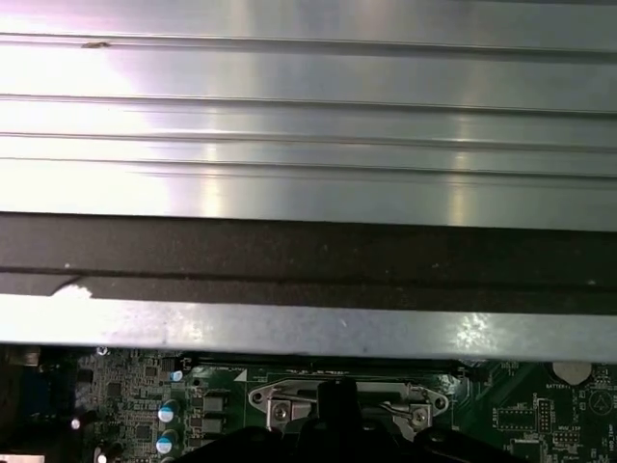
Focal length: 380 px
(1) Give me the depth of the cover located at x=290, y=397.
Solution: Around 0.193 metres.
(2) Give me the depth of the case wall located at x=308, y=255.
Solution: Around 0.053 metres.
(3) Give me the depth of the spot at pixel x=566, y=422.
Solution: Around 0.196 metres.
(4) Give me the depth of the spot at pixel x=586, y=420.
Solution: Around 0.196 metres.
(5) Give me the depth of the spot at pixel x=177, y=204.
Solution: Around 0.237 metres.
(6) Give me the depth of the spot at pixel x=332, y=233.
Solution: Around 0.053 metres.
